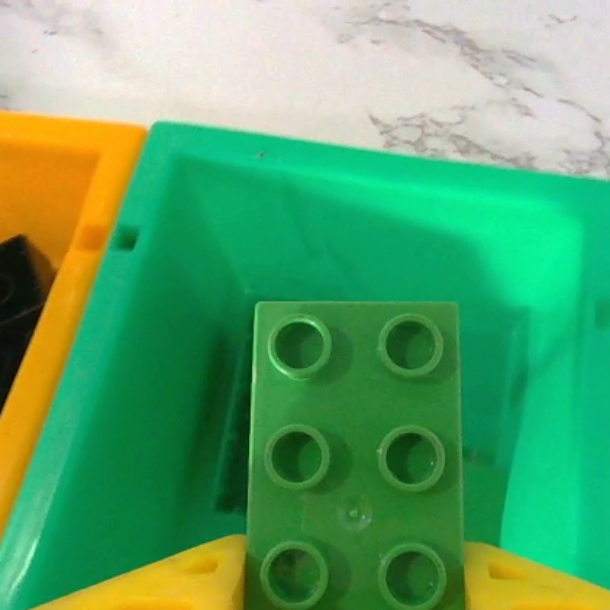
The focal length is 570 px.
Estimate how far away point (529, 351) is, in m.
0.170
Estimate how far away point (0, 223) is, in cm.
19.4
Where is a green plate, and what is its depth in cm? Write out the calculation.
Pixel: (355, 435)
Endpoints: (248, 498), (462, 498)
Size in pixels = 462 - 248 = 214 px
Real size ≈ 3.0 cm
Distance from the camera = focal length × real size / size in pixels = 570 × 3.0 / 214 = 8.0 cm
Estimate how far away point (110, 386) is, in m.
0.126
